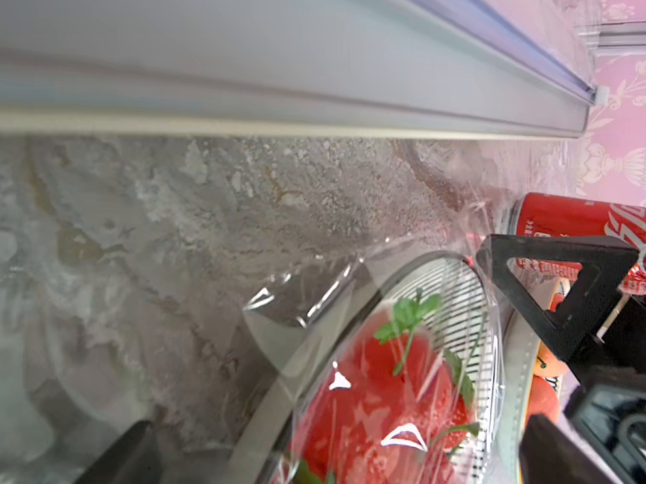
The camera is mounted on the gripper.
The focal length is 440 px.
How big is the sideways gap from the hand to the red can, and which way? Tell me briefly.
Just about 168 millimetres right.
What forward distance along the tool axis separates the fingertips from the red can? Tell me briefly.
260 millimetres along the approach axis.
